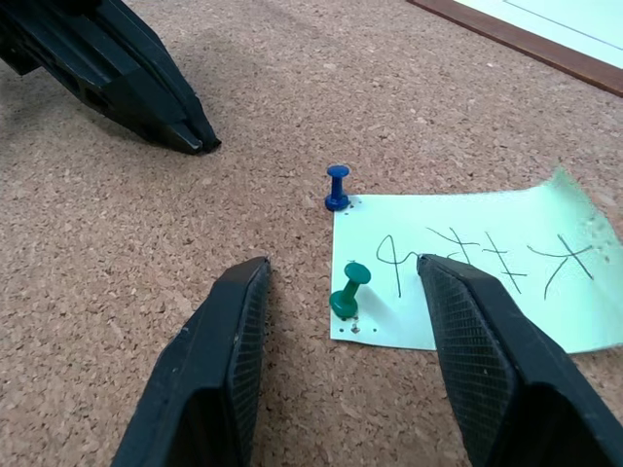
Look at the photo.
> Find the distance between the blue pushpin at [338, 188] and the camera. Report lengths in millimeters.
117 millimeters
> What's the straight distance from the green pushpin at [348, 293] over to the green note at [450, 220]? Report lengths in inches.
1.8 inches
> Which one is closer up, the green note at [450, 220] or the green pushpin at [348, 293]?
The green pushpin
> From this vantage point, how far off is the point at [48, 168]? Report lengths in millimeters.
133 millimeters
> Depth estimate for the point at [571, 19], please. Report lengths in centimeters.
21.9 centimeters
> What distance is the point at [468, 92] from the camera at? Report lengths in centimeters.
16.0 centimeters
